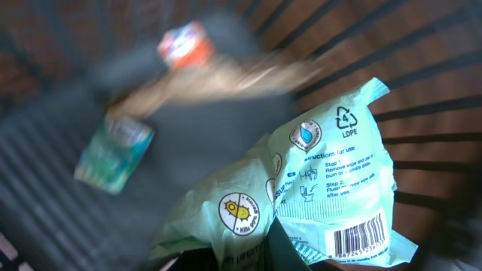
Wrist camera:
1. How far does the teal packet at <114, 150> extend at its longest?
Maybe 3.5 in.
